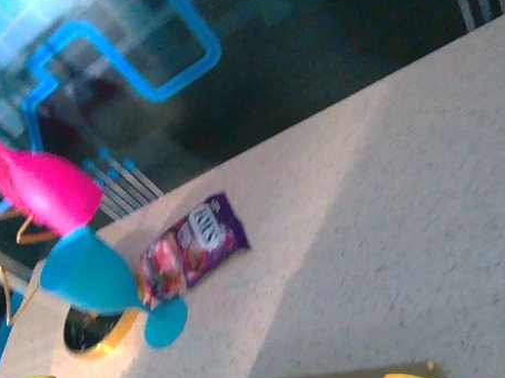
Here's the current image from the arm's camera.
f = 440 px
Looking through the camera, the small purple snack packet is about fifty-seven centimetres away.
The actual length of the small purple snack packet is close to sixteen centimetres.
